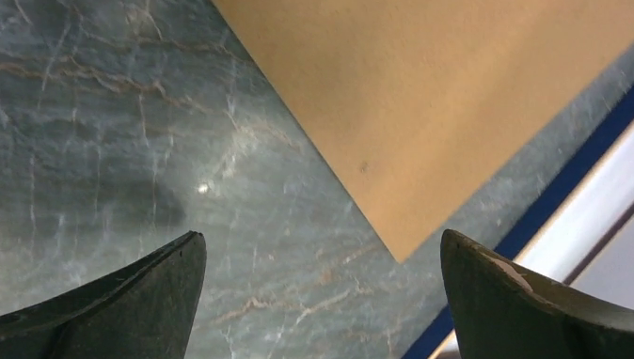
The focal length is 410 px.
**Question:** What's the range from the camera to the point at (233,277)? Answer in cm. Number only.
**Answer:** 18.7

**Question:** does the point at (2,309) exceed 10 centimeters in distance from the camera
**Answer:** yes

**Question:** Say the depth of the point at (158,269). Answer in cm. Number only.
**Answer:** 10.8

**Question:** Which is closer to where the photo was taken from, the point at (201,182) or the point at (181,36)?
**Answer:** point at (181,36)

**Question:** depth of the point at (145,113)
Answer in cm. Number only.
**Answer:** 12.4

